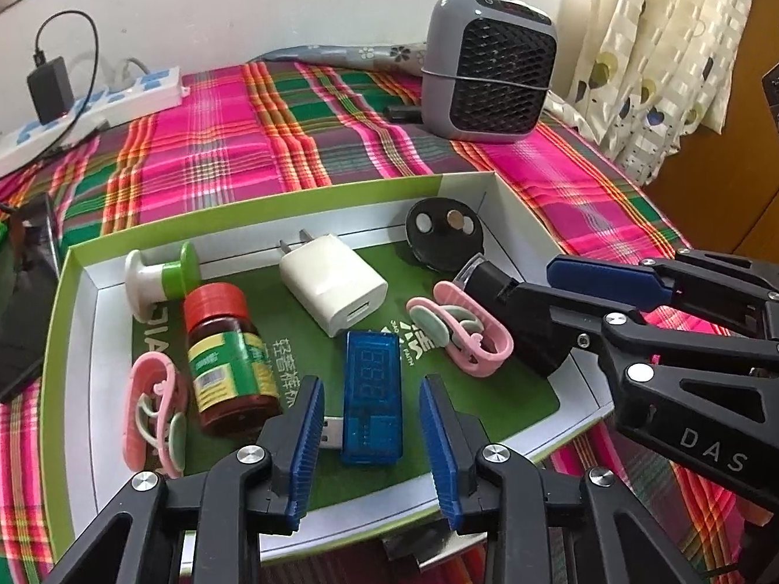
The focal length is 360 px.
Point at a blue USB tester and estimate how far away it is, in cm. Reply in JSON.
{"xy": [372, 397], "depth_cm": 12.9}
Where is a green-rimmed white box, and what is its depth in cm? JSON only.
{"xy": [78, 317], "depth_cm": 13.1}
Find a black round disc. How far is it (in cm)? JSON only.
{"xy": [442, 234], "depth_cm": 17.9}
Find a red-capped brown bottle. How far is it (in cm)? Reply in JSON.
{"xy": [227, 356], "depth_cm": 11.5}
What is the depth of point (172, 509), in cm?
6.1
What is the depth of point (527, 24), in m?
0.197
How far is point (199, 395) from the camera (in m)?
0.111
